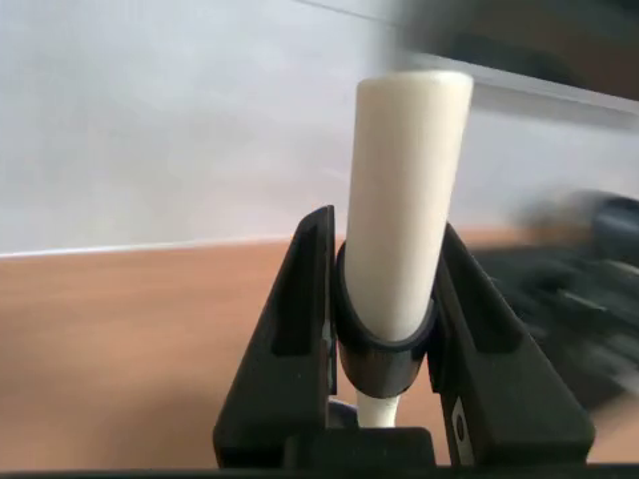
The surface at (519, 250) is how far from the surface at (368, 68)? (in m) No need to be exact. About 0.66 meters apart.
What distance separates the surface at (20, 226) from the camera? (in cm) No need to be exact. Close to 60 centimeters.
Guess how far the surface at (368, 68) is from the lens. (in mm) Roughly 656 millimeters.
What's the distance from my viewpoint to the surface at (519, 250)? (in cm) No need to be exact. 106 centimeters, roughly.
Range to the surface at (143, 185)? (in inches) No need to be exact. Depth: 25 inches.
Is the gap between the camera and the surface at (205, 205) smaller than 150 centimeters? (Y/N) Y
